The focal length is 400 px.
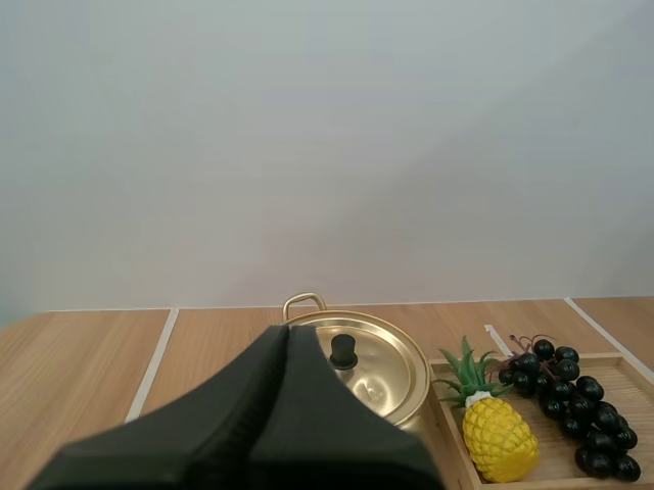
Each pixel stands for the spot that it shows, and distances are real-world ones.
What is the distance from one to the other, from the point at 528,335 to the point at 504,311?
0.06m

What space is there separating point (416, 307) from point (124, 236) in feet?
1.38

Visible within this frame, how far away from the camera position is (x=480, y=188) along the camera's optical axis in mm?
533

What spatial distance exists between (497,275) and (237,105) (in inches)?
17.37

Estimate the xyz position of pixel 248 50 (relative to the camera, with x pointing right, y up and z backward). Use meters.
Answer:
(-0.092, 0.208, -0.423)

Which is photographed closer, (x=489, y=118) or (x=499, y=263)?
(x=489, y=118)

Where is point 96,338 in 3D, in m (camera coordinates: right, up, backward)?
(-0.306, -0.122, -0.508)

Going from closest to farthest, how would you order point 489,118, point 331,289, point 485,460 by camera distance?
point 485,460 → point 489,118 → point 331,289

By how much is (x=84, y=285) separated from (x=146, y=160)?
0.21 metres

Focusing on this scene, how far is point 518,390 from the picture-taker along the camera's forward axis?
0.42 m

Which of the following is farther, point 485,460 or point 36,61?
point 36,61

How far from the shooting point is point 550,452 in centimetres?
37.9

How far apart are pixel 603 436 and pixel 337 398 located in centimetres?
39.8

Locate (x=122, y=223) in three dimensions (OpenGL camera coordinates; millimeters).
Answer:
(-272, 27, -507)

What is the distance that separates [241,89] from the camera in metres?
0.44

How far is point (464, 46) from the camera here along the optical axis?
443 millimetres

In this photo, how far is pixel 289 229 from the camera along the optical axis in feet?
1.75

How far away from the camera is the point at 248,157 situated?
19.00 inches

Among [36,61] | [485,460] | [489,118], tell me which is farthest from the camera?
[489,118]

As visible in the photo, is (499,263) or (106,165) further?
(499,263)

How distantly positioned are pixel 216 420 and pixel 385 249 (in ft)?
1.67

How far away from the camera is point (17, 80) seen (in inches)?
16.36

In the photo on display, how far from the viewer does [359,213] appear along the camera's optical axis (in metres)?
0.53
